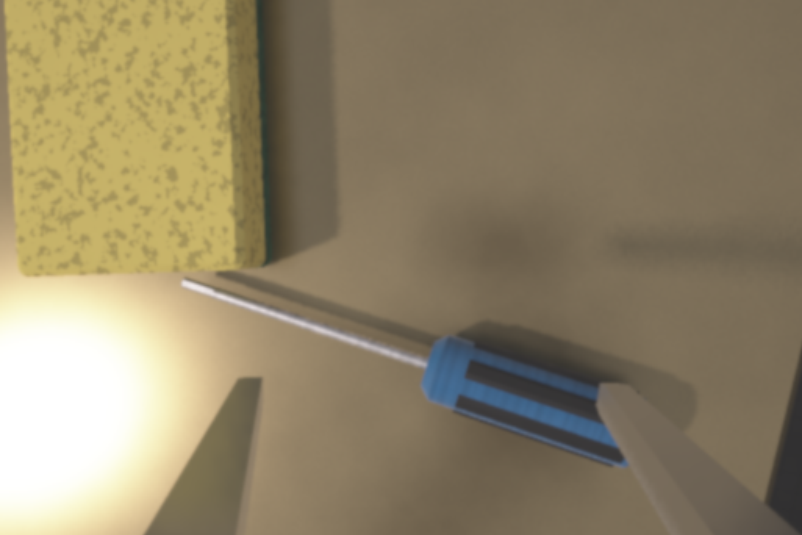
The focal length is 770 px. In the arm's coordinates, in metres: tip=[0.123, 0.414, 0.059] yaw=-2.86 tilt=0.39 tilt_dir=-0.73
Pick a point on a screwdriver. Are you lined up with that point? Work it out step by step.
Screwdriver: pixel (483, 384)
Spot straight below the gripper: (449, 347)
Gap right in the image ≈ 0.009 m
Gap up in the image ≈ -0.009 m
Image right, in the arm's axes = (cos(yaw), sin(yaw)) = (cos(-2.86), sin(-2.86)) = (-0.961, -0.278)
Image up, in the arm's axes = (-sin(yaw), cos(yaw)) = (0.278, -0.961)
Move = gap right × image right + gap up × image up = 0.009 × (-0.961, -0.278) + (-0.009) × (0.278, -0.961) = (-0.011, 0.006) m
Target = tip + move = (0.123, 0.414) + (-0.011, 0.006) = (0.112, 0.420) m
Length of the move = √((-0.011)² + 0.006²) = 0.013 m
Lined up (within 0.02 m)? 0.013 < 0.02, so yes
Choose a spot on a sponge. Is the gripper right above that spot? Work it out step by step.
Sponge: pixel (138, 78)
Spot straight below the gripper: (449, 347)
Gap right in the image ≈ -0.083 m
Gap up in the image ≈ 0.070 m
Image right, in the arm's axes = (cos(yaw), sin(yaw)) = (cos(-2.86), sin(-2.86)) = (-0.961, -0.278)
Image up, in the arm's axes = (-sin(yaw), cos(yaw)) = (0.278, -0.961)
Move = gap right × image right + gap up × image up = -0.083 × (-0.961, -0.278) + 0.070 × (0.278, -0.961) = (0.099, -0.044) m
Target = tip + move = (0.123, 0.414) + (0.099, -0.044) = (0.222, 0.370) m
Length of the move = √(0.099² + (-0.044)²) = 0.108 m
Lined up (within 0.02 m)? 0.108 ≥ 0.02, so no
